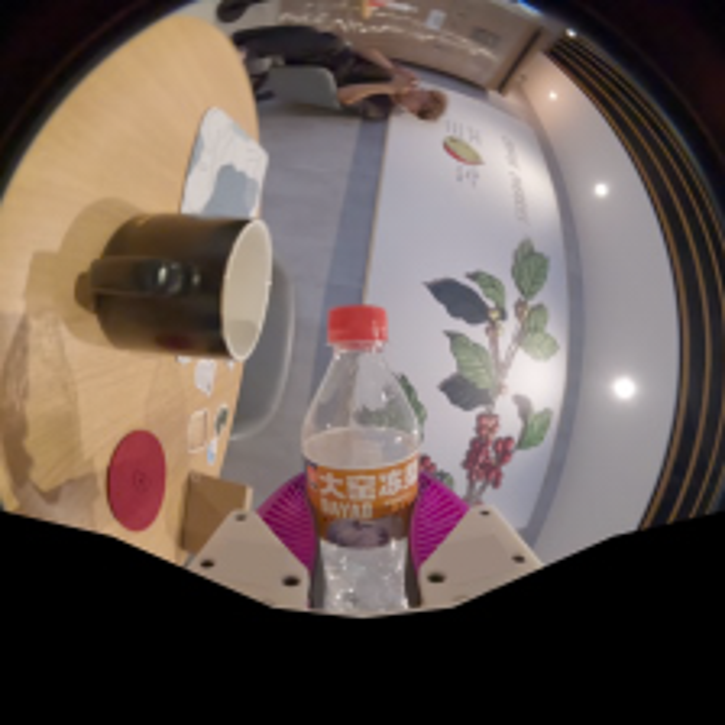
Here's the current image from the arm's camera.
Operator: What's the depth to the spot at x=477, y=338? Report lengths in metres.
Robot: 1.239 metres.
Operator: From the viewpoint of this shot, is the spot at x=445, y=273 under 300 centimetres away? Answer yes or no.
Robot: Yes.
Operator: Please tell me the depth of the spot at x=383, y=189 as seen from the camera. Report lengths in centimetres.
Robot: 120.4 centimetres.
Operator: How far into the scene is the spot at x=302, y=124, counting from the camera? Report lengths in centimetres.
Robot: 118.3 centimetres.
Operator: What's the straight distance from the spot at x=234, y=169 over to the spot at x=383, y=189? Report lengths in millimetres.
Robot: 1152 millimetres.
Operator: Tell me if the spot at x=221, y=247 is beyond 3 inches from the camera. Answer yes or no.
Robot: Yes.
